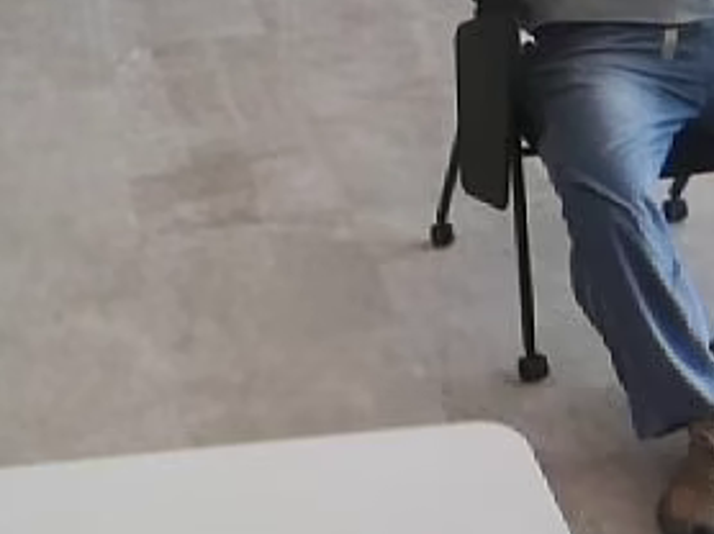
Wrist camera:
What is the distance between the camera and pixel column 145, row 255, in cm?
Maybe 245.7 centimeters.
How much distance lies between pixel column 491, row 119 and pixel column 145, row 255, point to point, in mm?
They're about 833 millimeters apart.
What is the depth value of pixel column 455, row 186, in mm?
Its depth is about 2696 millimeters.
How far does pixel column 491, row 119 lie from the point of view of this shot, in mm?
That's 1940 millimeters.
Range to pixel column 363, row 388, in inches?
It's roughly 82.6 inches from the lens.
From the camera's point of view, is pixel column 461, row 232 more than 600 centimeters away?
no
